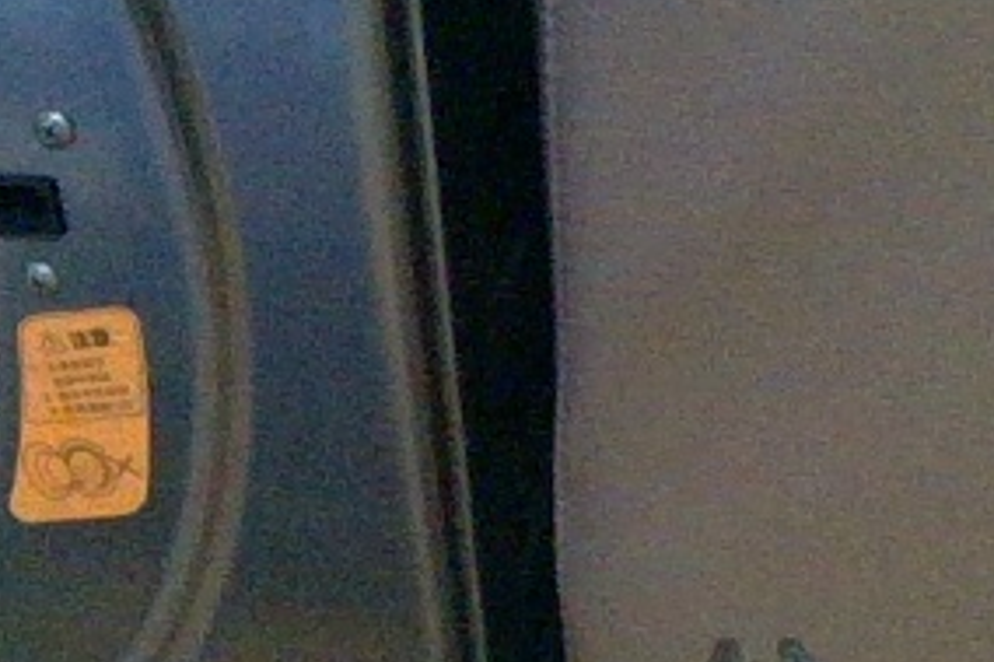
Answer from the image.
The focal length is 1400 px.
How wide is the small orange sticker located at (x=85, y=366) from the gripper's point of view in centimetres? 3.3
